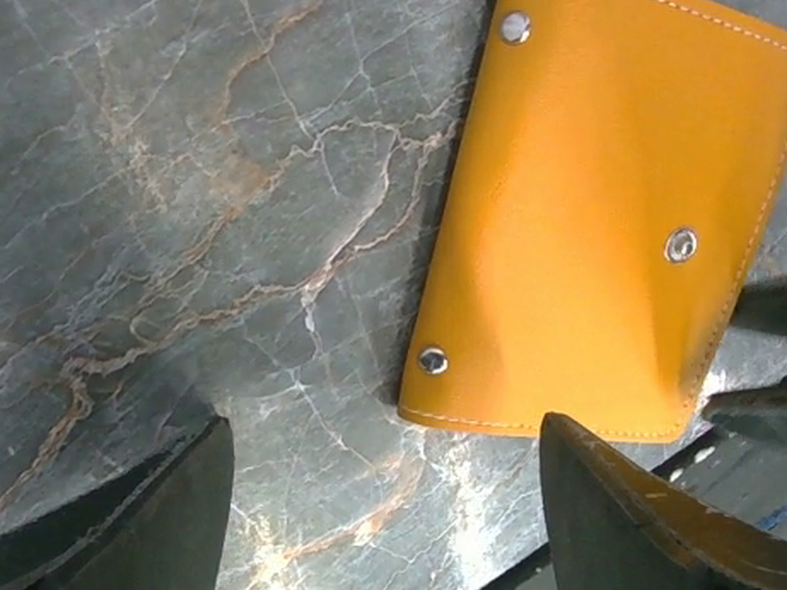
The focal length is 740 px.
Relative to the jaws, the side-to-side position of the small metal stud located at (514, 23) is 2.8 centimetres to the right.
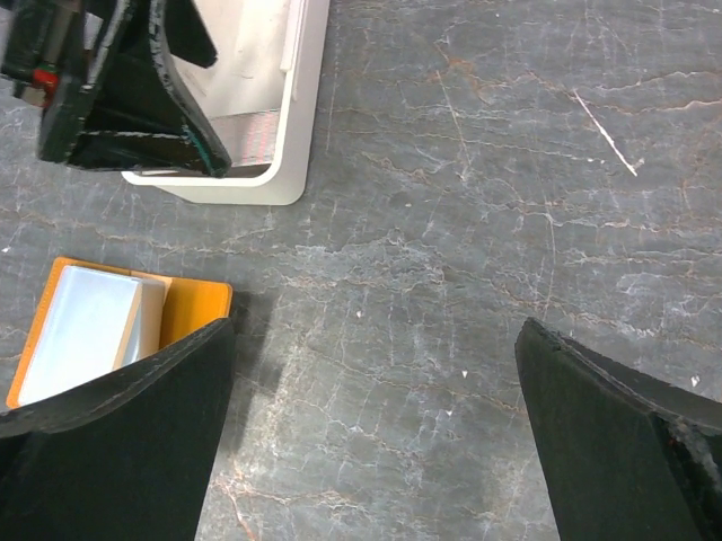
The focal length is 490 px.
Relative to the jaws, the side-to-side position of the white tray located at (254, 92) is 8.7 centimetres to the left.
